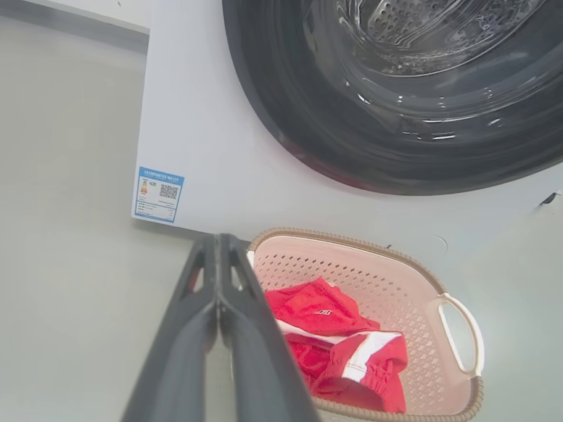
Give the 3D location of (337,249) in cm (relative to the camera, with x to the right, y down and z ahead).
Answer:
(8.0, 5.7, 54.8)

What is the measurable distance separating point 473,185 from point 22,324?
61.4 cm

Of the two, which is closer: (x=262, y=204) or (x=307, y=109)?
(x=307, y=109)

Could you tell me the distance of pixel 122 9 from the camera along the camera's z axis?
0.979m

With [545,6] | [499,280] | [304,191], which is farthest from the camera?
[499,280]

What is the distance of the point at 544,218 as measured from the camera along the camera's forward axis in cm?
117.1

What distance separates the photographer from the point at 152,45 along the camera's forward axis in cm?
38.2

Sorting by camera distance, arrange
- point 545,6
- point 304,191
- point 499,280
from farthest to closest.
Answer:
1. point 499,280
2. point 304,191
3. point 545,6

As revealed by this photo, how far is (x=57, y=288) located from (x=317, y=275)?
0.396 m

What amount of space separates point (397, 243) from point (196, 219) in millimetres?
347

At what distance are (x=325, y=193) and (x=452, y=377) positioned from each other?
289mm

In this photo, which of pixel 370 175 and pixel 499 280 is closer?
pixel 370 175

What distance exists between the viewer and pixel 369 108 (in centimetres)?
44.1

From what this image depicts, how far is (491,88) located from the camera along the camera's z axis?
0.438 m

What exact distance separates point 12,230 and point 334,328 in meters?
0.521

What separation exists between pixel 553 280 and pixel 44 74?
4.487 ft

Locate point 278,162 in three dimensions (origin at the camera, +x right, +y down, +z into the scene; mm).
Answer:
(-6, -68, 506)

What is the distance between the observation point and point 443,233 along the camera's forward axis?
2.090 feet

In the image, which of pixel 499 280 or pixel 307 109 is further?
pixel 499 280

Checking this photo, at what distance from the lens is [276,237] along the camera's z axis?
1.652 feet

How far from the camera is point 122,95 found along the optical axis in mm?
875

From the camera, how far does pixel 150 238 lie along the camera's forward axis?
60.2 centimetres

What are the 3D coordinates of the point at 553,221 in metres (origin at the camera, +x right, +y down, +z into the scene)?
(0.802, 0.032, 1.177)
